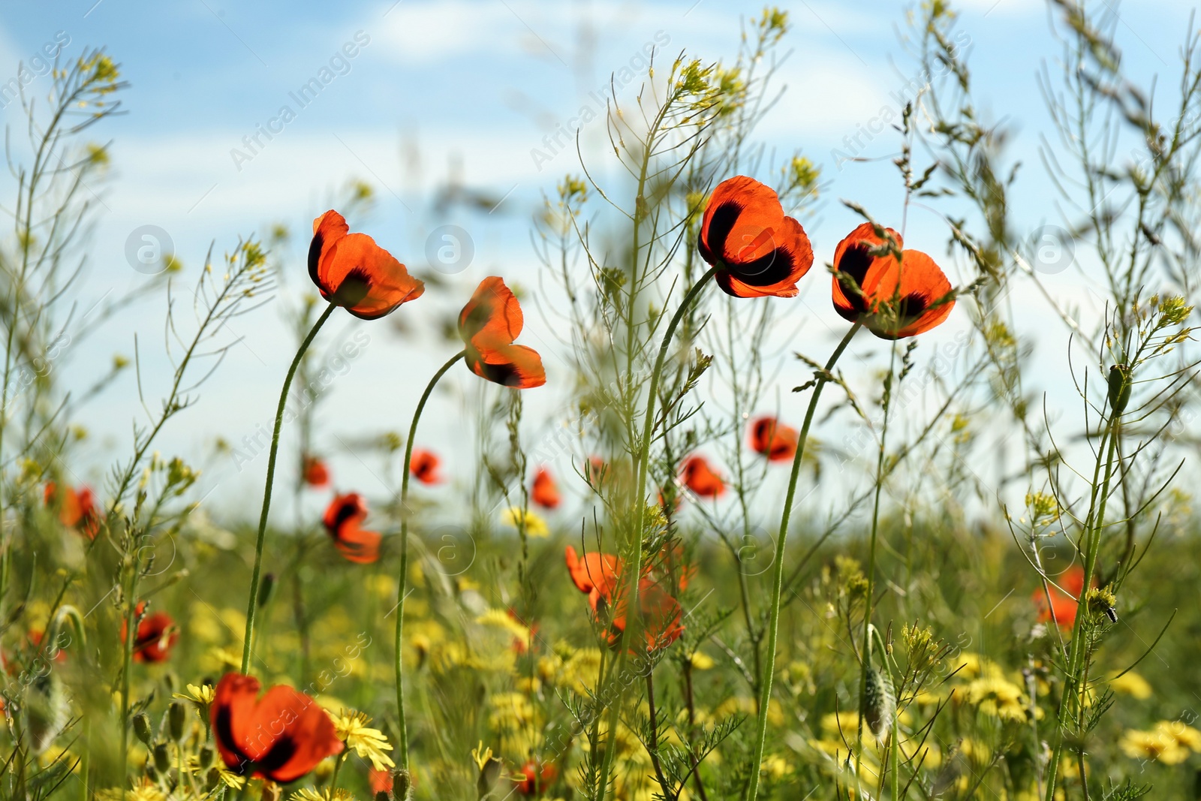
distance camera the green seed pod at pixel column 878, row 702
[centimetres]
about 47.1 centimetres
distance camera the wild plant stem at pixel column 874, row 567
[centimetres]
about 47.8 centimetres
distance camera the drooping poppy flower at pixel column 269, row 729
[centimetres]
about 44.3 centimetres
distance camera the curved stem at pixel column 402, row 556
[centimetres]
about 47.0 centimetres
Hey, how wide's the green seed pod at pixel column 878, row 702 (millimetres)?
about 13 millimetres
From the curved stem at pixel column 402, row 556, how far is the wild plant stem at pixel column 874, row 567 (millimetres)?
about 185 millimetres
